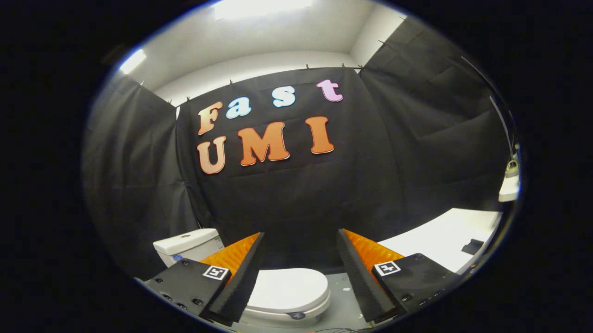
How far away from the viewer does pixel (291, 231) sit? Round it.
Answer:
Somewhere near 116 centimeters.
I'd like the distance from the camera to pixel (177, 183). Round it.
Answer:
I'd estimate 115 centimeters.
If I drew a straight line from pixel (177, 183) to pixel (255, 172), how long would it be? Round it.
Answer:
87 centimeters or so.
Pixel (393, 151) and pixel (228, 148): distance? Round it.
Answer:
Straight line: 147 centimeters.
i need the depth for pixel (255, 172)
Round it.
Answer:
122 centimeters or so.
